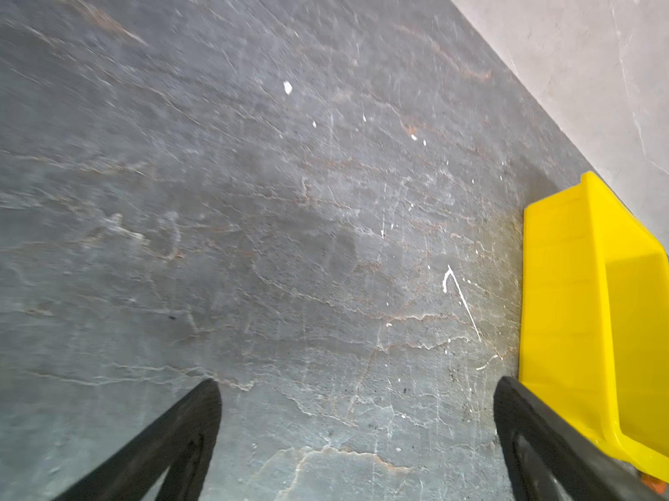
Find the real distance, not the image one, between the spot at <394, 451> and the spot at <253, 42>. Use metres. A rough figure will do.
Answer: Approximately 0.30 metres
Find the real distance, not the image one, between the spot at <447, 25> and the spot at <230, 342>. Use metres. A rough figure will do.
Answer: Approximately 0.45 metres
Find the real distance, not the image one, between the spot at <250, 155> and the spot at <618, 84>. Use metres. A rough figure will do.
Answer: Approximately 0.57 metres
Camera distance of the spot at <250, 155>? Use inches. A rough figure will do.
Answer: Approximately 8 inches
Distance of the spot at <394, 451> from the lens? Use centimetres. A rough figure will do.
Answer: Approximately 19 centimetres
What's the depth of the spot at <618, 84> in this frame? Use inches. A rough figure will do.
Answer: Approximately 15 inches
